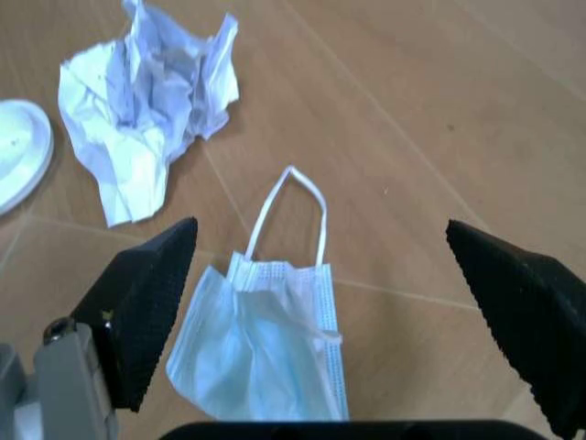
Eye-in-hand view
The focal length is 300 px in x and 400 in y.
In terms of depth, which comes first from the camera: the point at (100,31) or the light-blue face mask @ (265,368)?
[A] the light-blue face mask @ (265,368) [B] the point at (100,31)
[A] the light-blue face mask @ (265,368)
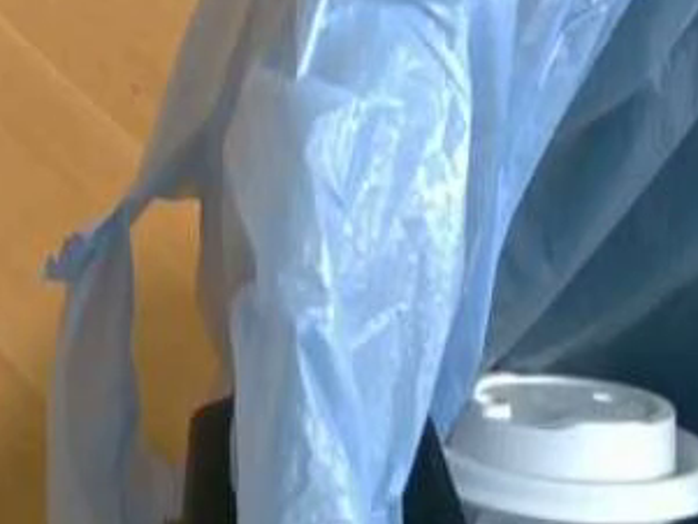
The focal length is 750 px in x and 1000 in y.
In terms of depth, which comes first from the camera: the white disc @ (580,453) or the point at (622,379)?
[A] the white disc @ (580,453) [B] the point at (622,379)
[A] the white disc @ (580,453)
